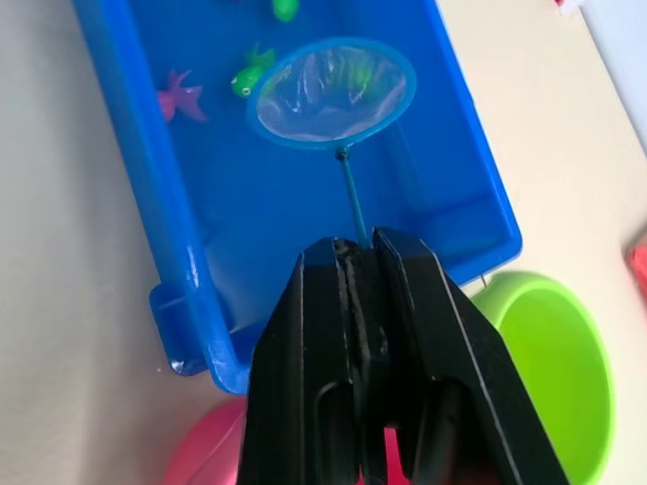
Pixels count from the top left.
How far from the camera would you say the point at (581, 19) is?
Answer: It's 49.9 centimeters away.
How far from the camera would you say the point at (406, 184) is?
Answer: It's 28.3 centimeters away.
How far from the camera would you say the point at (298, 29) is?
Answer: It's 27.0 centimeters away.
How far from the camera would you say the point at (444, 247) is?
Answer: It's 26.9 centimeters away.
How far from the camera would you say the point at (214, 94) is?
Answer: It's 23.6 centimeters away.
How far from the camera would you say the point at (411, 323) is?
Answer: It's 6.2 centimeters away.
